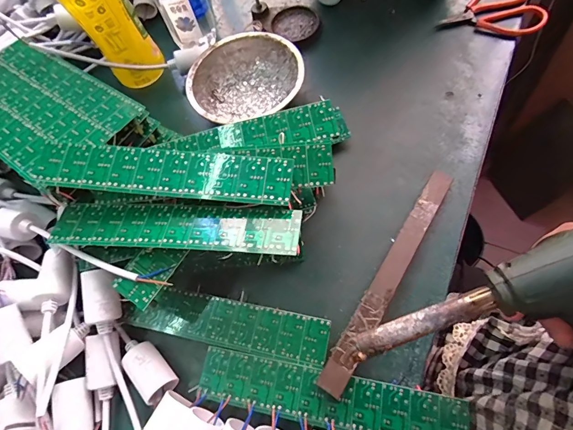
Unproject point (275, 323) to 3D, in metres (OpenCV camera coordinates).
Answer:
(-0.009, 0.092, 0.295)

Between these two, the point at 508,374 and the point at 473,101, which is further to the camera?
the point at 473,101

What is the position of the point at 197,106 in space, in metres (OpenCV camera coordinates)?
(-0.096, -0.117, 0.375)

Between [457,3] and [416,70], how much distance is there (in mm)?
114

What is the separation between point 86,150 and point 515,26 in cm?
46.4

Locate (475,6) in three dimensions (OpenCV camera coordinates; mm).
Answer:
(225, -248, 416)

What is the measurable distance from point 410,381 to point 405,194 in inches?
6.60

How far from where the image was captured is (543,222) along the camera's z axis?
1.01 m

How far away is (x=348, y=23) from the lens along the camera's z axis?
0.44 m

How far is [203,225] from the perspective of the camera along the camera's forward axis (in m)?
0.27

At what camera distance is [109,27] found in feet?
1.23

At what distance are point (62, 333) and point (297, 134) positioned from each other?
257 mm

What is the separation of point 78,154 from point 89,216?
2.00 inches

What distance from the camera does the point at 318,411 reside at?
0.874 ft

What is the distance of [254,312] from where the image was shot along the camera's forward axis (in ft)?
0.99

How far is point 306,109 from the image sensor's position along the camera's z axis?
30.6 cm

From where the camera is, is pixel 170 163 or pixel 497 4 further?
pixel 497 4

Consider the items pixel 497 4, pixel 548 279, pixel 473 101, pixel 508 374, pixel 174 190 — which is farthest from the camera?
pixel 497 4

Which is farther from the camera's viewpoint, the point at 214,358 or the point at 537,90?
the point at 537,90

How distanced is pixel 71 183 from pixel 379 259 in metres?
0.27

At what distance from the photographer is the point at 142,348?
29.8 centimetres

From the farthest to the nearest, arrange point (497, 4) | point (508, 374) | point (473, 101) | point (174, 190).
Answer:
1. point (497, 4)
2. point (473, 101)
3. point (508, 374)
4. point (174, 190)

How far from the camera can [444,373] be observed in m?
0.32
